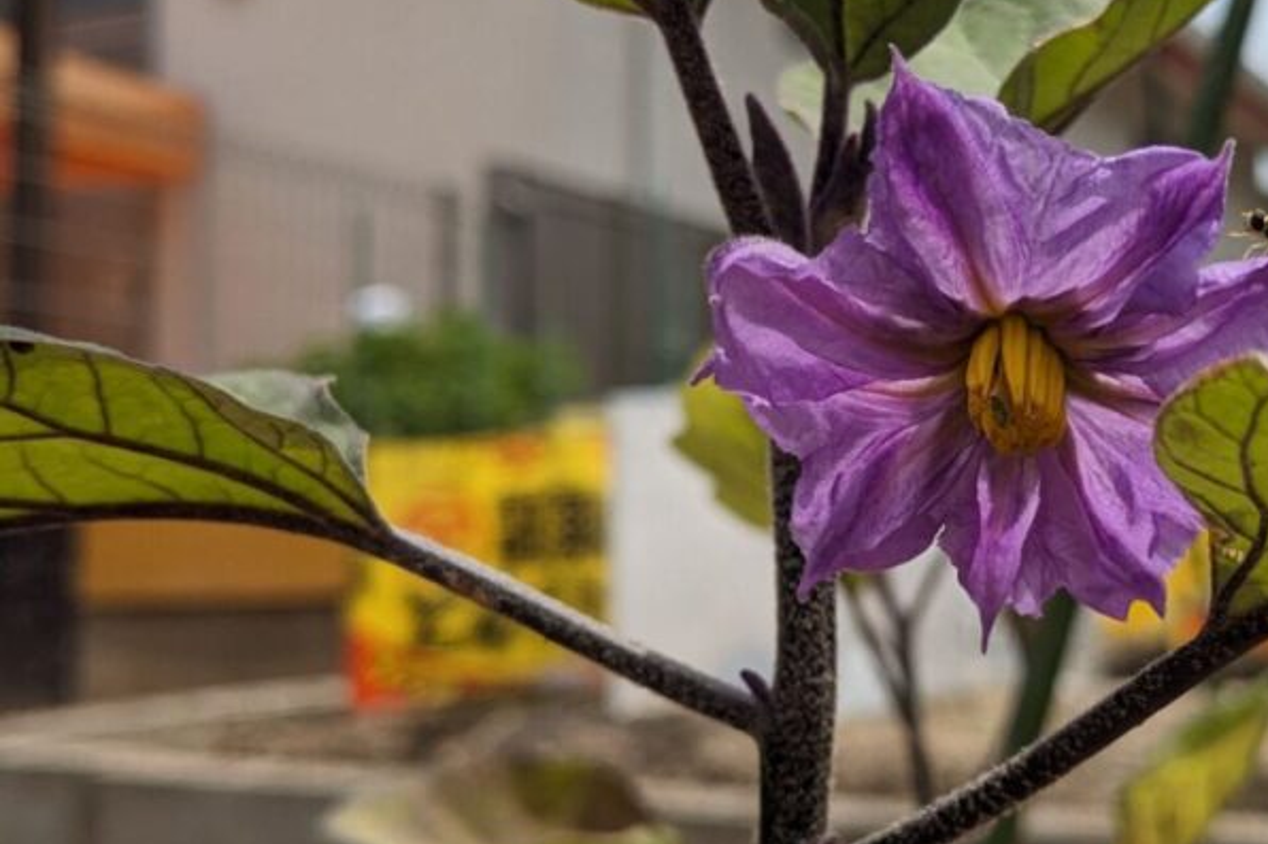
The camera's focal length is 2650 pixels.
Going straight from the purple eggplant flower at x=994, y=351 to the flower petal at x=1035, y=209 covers 14 millimetres.
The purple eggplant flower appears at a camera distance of 228 millimetres.
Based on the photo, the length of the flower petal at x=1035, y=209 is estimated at 29 millimetres.
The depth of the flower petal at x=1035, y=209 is 222 millimetres.
